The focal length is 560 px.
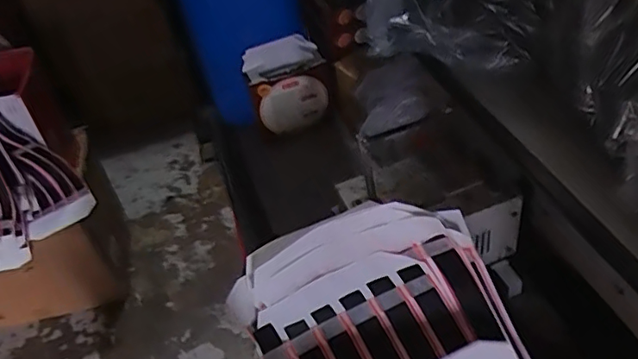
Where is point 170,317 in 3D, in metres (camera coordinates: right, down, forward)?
(-0.450, 0.416, 1.683)

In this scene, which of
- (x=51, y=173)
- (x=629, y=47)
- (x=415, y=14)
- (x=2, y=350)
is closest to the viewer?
(x=629, y=47)

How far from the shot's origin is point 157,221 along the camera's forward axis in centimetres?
193.7

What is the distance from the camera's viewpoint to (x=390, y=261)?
1.843ft

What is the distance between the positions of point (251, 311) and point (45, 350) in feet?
4.512

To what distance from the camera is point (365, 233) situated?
54.2cm

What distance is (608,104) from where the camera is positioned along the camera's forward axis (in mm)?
361

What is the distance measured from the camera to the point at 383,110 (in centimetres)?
73.2

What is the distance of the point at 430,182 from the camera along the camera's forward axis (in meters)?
0.632

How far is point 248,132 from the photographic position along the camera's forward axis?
90.7cm

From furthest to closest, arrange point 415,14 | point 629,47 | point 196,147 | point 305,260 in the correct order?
point 196,147 → point 305,260 → point 415,14 → point 629,47

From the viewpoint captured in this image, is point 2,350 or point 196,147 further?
point 196,147

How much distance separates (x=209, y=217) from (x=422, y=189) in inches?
54.08

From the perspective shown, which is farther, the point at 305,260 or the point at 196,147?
the point at 196,147

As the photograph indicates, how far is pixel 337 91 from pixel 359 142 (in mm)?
334

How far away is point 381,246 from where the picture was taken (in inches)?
21.69

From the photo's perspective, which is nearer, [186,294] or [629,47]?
[629,47]

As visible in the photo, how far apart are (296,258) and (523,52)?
0.284 m

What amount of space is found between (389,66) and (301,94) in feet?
0.543

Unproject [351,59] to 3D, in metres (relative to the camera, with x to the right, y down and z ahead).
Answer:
(0.049, -0.181, 0.835)

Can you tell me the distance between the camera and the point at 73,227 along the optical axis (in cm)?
151.5

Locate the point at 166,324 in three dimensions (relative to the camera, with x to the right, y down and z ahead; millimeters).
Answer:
(-453, 433, 1657)

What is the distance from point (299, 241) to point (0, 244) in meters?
1.141
